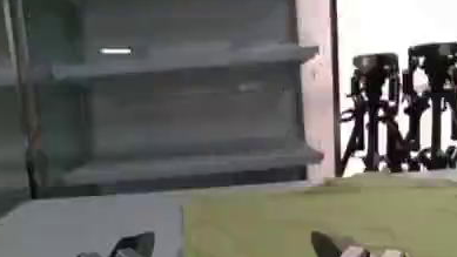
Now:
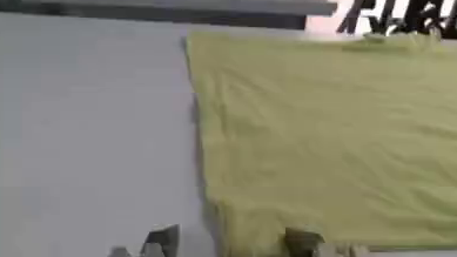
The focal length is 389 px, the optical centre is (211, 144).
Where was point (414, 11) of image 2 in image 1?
[392, 148]
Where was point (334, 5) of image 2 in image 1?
[321, 155]
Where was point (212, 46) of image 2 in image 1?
[202, 205]
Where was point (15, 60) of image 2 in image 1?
[61, 233]
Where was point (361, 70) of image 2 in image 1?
[314, 209]
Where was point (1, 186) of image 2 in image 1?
out of view
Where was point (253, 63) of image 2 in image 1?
[231, 215]
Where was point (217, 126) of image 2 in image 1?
out of view
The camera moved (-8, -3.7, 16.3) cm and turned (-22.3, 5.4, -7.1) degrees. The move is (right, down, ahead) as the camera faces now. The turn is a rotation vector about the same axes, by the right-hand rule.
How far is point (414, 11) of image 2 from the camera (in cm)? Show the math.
Same point in image 1: (392, 148)
Lens distortion: small
Corrected for the turn = (392, 148) rotated by (22.3, -5.4, 7.1) degrees = (366, 14)
Disparity in x = 366 − 414 = -48 px
Pixels from centre = 366 − 211 = 155 px
Depth = (focal length × move right − pixels from centre × move ahead) / disparity = (389 × (-8) − 155 × 16.3) / (-48) = (-3112 − 2526.5) / (-48) = -5638.5 / (-48) = 117.5 cm
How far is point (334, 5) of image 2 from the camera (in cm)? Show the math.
Same point in image 1: (321, 155)
Lens distortion: small
Corrected for the turn = (321, 155) rotated by (22.3, -5.4, 7.1) degrees = (295, 11)
Disparity in x = 295 − 334 = -39 px
Pixels from centre = 295 − 211 = 84 px
Depth = (focal length × move right − pixels from centre × move ahead) / disparity = (389 × (-8) − 84 × 16.3) / (-39) = (-3112 − 1369.2) / (-39) = -4481.2 / (-39) = 114.9 cm
